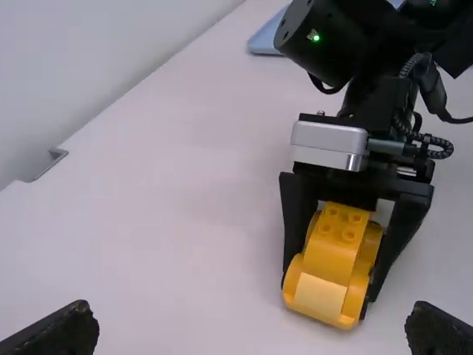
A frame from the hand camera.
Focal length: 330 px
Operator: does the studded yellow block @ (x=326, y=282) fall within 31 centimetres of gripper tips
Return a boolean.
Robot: true
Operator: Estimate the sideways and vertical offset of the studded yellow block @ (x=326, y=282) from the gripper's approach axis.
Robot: right: 5.2 centimetres, down: 7.0 centimetres
